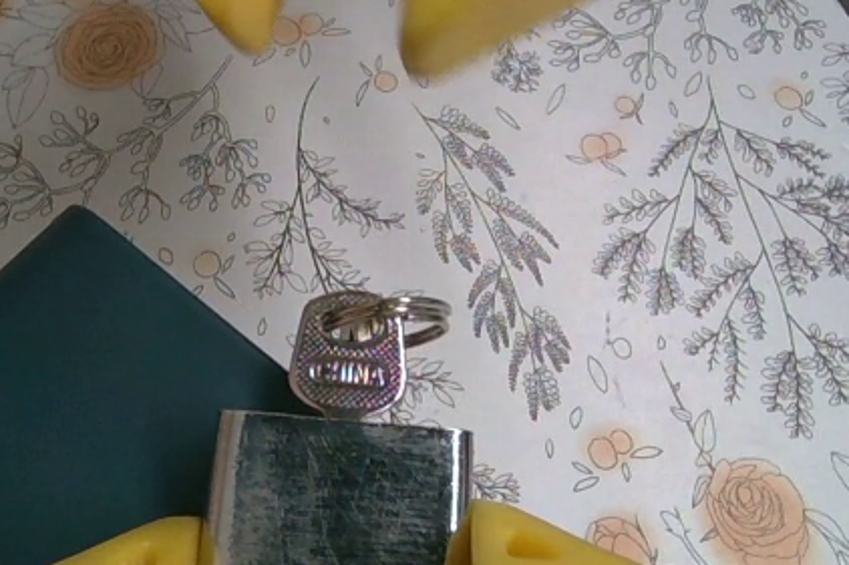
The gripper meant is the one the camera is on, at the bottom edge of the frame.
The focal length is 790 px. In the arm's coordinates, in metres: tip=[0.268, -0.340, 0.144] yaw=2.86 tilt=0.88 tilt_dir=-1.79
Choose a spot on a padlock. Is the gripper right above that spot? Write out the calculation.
Padlock: pixel (336, 519)
Where the gripper would land: (327, 555)
Error right in the image ≈ 0.002 m
Error up in the image ≈ 0.003 m
Image right, in the arm's axes = (cos(yaw), sin(yaw)) = (cos(2.86), sin(2.86)) = (-0.961, 0.278)
Image up, in the arm's axes = (-sin(yaw), cos(yaw)) = (-0.278, -0.961)
Move = error right × image right + error up × image up = 0.002 × (-0.961, 0.278) + 0.003 × (-0.278, -0.961) = (-0.003, -0.002) m
Goal = tip + move = (0.268, -0.340) + (-0.003, -0.002) = (0.265, -0.342) m
Length of the move = √((-0.003)² + (-0.002)²) = 0.004 m
Lined up (within 0.02 m)? 0.004 < 0.02, so yes
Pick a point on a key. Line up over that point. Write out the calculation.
Key: pixel (349, 364)
Where the gripper would land: (327, 555)
Error right in the image ≈ 0.003 m
Error up in the image ≈ 0.021 m
Image right, in the arm's axes = (cos(yaw), sin(yaw)) = (cos(2.86), sin(2.86)) = (-0.961, 0.278)
Image up, in the arm's axes = (-sin(yaw), cos(yaw)) = (-0.278, -0.961)
Move = error right × image right + error up × image up = 0.003 × (-0.961, 0.278) + 0.021 × (-0.278, -0.961) = (-0.009, -0.019) m
Goal = tip + move = (0.268, -0.340) + (-0.009, -0.019) = (0.259, -0.359) m
Length of the move = √((-0.009)² + (-0.019)²) = 0.021 m
Already lined up (within 0.02 m)? 0.021 ≥ 0.02, so no
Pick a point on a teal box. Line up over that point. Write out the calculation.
Teal box: pixel (5, 449)
Where the gripper would land: (327, 555)
Error right in the image ≈ -0.042 m
Error up in the image ≈ 0.014 m
Image right, in the arm's axes = (cos(yaw), sin(yaw)) = (cos(2.86), sin(2.86)) = (-0.961, 0.278)
Image up, in the arm's axes = (-sin(yaw), cos(yaw)) = (-0.278, -0.961)
Move = error right × image right + error up × image up = -0.042 × (-0.961, 0.278) + 0.014 × (-0.278, -0.961) = (0.036, -0.025) m
Goal = tip + move = (0.268, -0.340) + (0.036, -0.025) = (0.304, -0.365) m
Length of the move = √(0.036² + (-0.025)²) = 0.044 m
Already lined up (within 0.02 m)? 0.044 ≥ 0.02, so no
